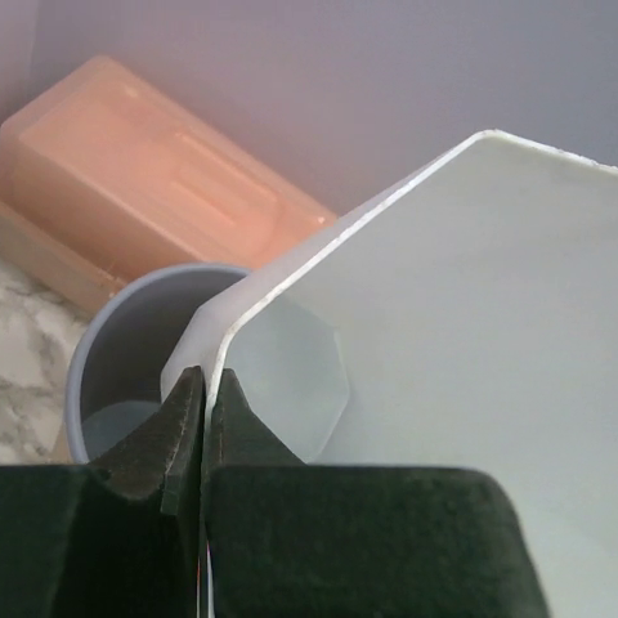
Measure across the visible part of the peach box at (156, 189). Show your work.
Real size: about 26.6 cm
Opposite edges: (77, 303), (203, 123)
Size in pixels = sqrt((203 - 77)^2 + (303 - 123)^2) = 220 px
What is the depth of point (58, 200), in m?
0.513
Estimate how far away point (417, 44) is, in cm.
51.0
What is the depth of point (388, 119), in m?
0.576
